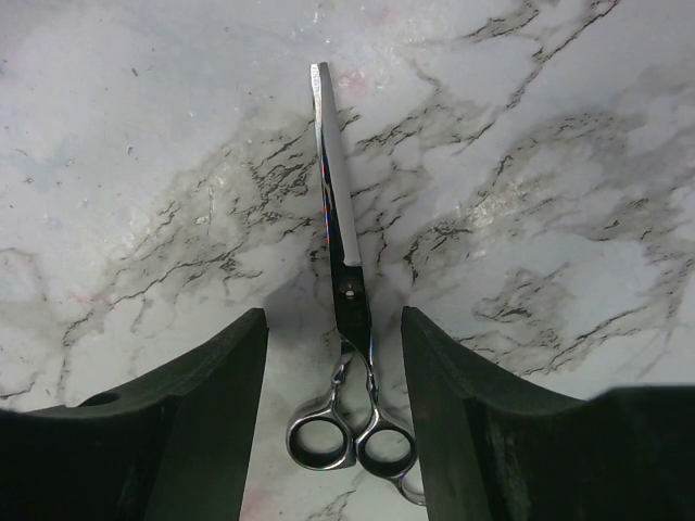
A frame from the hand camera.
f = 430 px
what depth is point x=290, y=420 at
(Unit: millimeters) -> Depth: 165 millimeters.
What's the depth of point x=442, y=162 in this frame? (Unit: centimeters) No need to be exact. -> Its depth is about 14 centimeters.
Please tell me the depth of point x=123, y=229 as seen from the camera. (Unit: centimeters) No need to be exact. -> Its depth is about 15 centimeters.
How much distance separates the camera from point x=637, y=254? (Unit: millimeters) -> Depth: 144 millimeters.
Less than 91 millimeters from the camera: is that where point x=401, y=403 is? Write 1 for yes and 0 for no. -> 0
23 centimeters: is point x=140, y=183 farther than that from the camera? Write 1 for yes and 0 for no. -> 0
